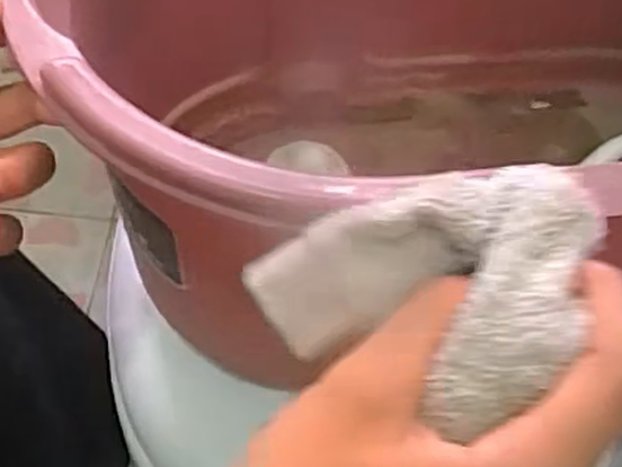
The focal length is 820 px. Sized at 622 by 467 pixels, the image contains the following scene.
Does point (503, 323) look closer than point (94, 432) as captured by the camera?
Yes

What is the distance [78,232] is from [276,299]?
0.820 m

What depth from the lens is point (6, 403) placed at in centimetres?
59.2

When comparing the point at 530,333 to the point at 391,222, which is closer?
the point at 530,333

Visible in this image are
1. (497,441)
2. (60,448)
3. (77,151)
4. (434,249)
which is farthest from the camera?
(77,151)

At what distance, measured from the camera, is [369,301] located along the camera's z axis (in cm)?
22.8

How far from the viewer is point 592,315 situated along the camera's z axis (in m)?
0.210

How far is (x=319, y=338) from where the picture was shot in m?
0.231

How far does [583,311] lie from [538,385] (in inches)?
0.93

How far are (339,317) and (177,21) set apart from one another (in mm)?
253

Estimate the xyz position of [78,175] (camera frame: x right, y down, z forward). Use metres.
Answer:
(-0.288, -0.072, 1.005)

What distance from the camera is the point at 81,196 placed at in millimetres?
1009

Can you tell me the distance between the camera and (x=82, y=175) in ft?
3.307

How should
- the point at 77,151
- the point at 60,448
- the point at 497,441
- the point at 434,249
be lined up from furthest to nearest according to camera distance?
the point at 77,151 → the point at 60,448 → the point at 434,249 → the point at 497,441

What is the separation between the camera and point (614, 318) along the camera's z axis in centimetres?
20.7

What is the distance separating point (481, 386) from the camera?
0.204m

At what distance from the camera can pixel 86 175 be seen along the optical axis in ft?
3.311

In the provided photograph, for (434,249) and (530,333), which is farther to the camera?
(434,249)

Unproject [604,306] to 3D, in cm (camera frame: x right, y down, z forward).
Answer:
(7.4, 1.8, 21.0)

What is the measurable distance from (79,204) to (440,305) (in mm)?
852

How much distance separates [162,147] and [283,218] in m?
0.042

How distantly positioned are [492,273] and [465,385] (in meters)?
0.029

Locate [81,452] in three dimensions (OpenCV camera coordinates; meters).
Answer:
(-0.166, 0.159, 0.590)
